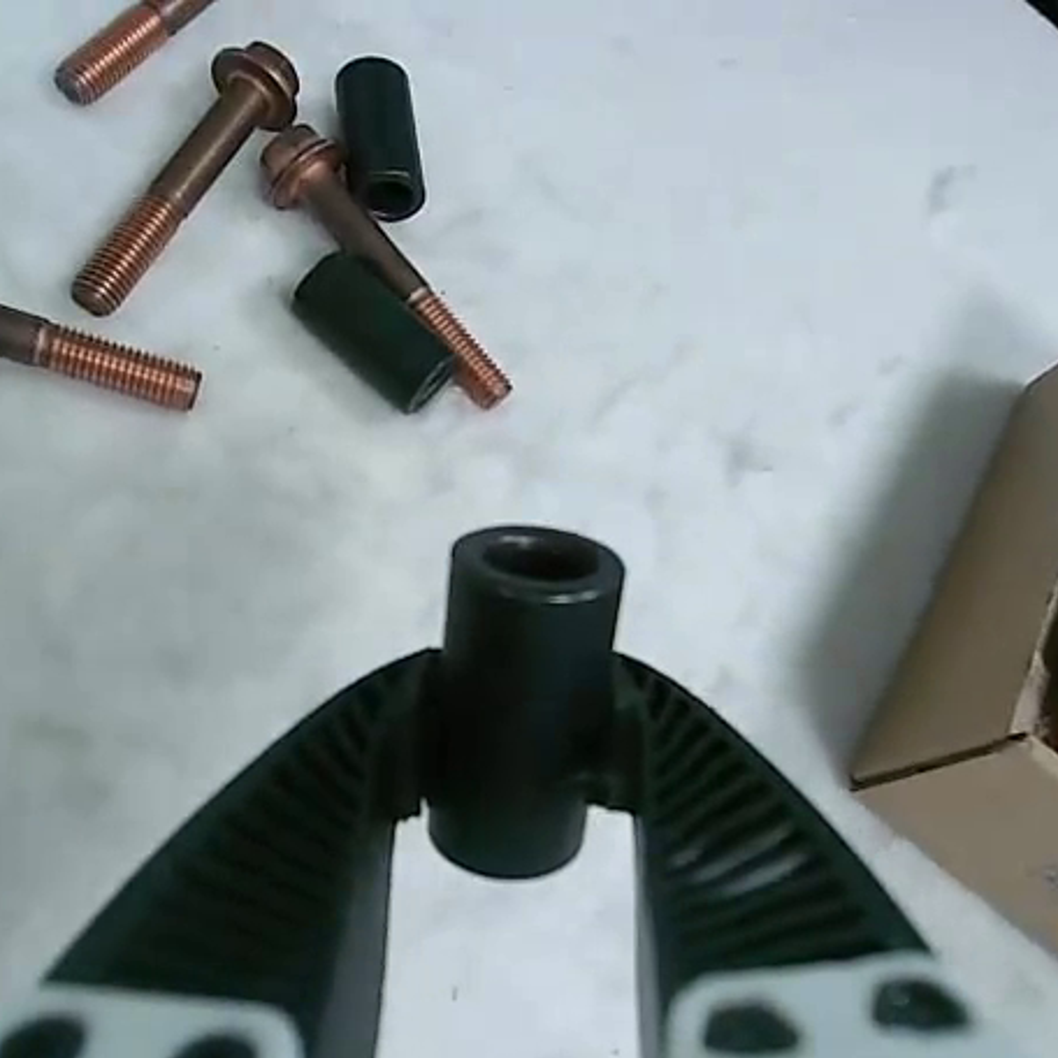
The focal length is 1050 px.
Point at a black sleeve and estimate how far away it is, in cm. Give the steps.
Location: (518, 769)
Opposite edges: (427, 699), (612, 706)
Size in pixels = sqrt((612 - 427)^2 + (706 - 699)^2) = 185 px
Real size ≈ 2.1 cm
Depth = focal length * real size / size in pixels = 1050 * 2.1 / 185 = 11.9 cm
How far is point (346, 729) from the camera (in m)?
0.11
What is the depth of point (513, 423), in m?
0.24
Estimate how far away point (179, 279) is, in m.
0.23
